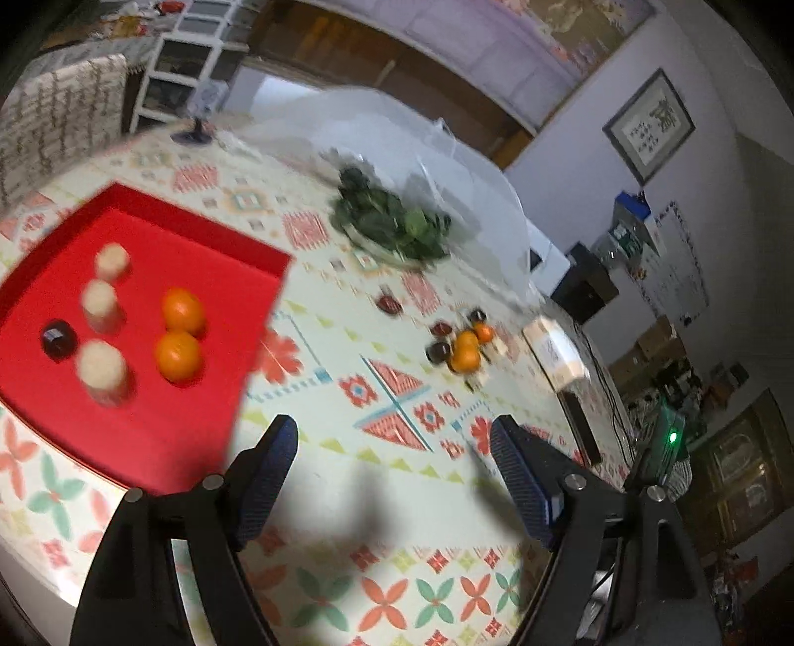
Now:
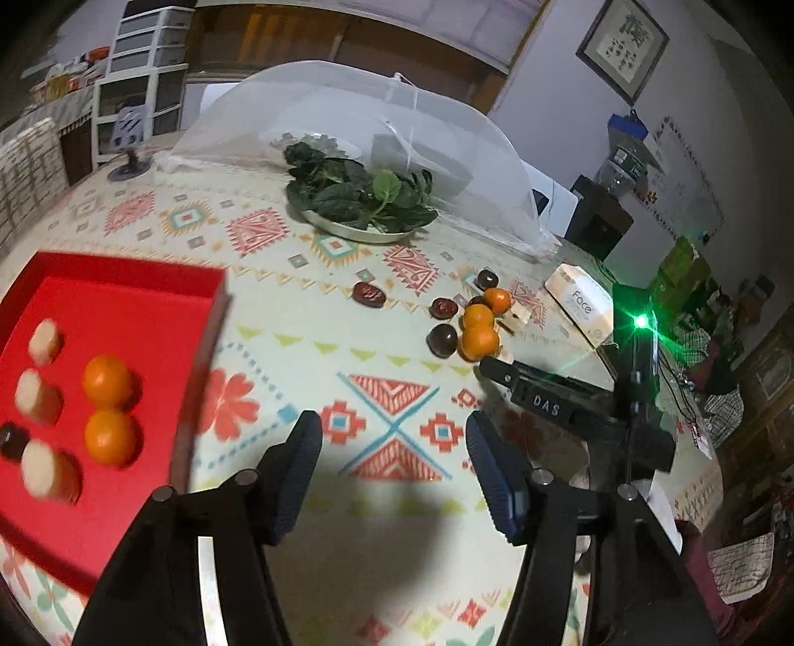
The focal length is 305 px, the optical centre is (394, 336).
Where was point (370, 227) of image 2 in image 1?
[394, 252]
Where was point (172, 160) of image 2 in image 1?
[235, 143]
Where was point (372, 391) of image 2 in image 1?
[384, 375]
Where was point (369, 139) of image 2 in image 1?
[405, 175]
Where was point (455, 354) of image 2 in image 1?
[445, 365]
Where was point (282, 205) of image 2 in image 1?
[327, 215]
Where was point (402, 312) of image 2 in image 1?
[410, 325]
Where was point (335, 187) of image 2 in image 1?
[378, 215]
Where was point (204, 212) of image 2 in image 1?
[262, 201]
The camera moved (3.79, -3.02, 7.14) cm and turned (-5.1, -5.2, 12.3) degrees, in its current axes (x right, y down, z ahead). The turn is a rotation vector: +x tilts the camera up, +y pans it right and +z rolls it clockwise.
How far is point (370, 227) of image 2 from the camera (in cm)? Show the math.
Match in image 1: (394, 252)
Lens distortion: small
With the camera's turn undone = (394, 252) rotated by (5.1, 5.2, -12.3) degrees = (401, 221)
Parallax in x = 401 − 370 = 31 px
Pixels from centre = 401 − 394 = 7 px
Depth = (focal length × move right − pixels from centre × move ahead) / parallax = (305 × 3.79 − 7 × 7.14) / 31 = (1155.95 − 49.98) / 31 = 1105.97 / 31 = 35.7 cm
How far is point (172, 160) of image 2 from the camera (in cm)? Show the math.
Match in image 1: (235, 143)
Lens distortion: too large to triangulate
Depth by eye ≈ 31.6 cm
